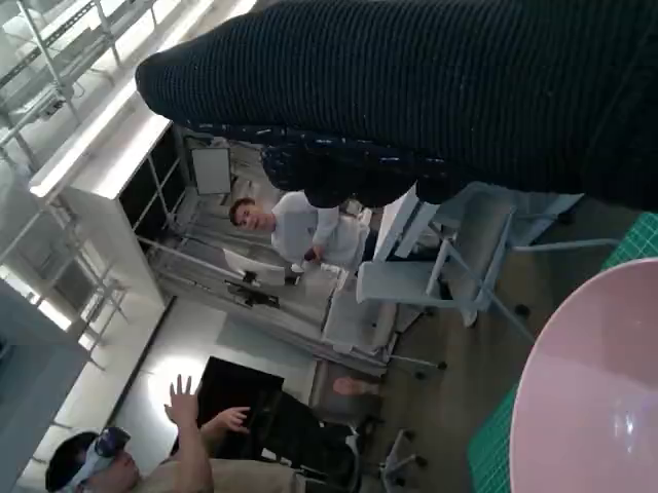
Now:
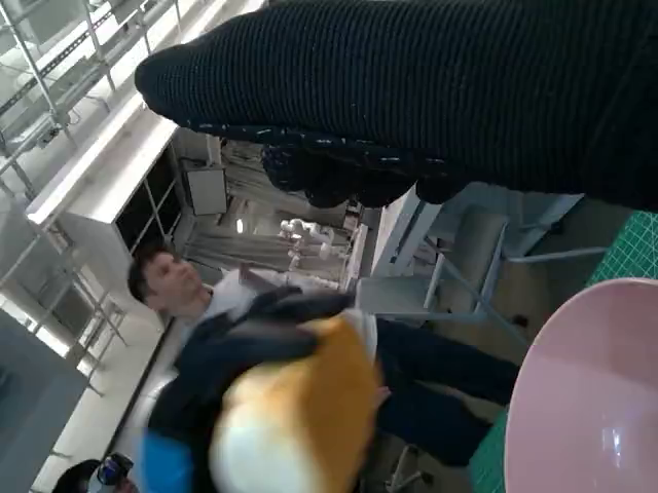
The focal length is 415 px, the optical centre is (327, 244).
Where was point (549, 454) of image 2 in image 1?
[556, 441]
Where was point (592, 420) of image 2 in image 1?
[603, 409]
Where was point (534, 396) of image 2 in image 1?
[543, 383]
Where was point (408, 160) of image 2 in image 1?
on the gripper
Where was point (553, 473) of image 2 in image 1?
[560, 461]
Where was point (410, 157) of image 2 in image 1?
on the gripper
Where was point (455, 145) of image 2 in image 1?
on the gripper
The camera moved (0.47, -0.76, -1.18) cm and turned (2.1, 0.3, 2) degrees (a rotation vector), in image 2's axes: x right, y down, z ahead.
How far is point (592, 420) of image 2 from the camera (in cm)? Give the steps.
Same point in image 1: (603, 409)
Lens distortion: small
With the camera's turn undone = (603, 409) rotated by (-2.1, -0.3, -2) degrees = (610, 416)
Disparity in x = 610 − 592 = 18 px
Pixels from centre = 610 − 327 = 283 px
Depth = (focal length × move right − pixels from centre × move ahead) ÷ disparity = (415 × 0.47 − 283 × (-1.18)) ÷ 18 = (195.05 − (-333.94)) ÷ 18 = 528.99 ÷ 18 = 29.4 cm
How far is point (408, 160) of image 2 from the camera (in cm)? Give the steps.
Same point in image 1: it moves with the camera, so can't triangulate
Estimated depth ≈ 9.2 cm
